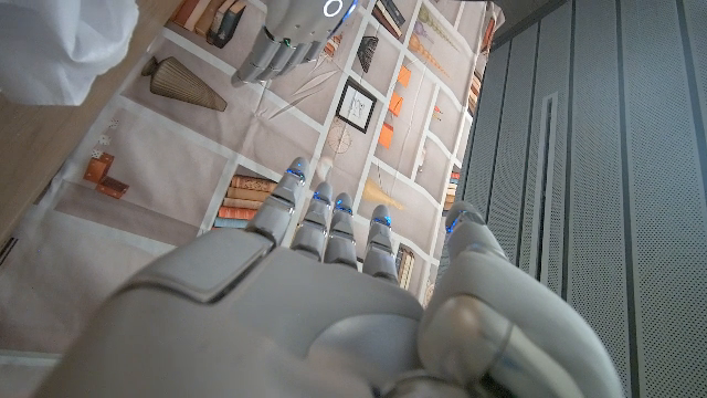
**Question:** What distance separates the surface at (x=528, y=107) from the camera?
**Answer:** 155.4cm

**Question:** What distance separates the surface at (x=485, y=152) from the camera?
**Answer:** 171.2cm

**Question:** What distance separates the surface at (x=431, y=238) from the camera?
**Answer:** 77.9cm

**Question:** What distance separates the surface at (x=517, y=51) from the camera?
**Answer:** 181.2cm

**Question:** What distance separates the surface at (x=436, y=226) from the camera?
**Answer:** 79.4cm

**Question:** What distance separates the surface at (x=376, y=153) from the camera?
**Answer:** 67.8cm

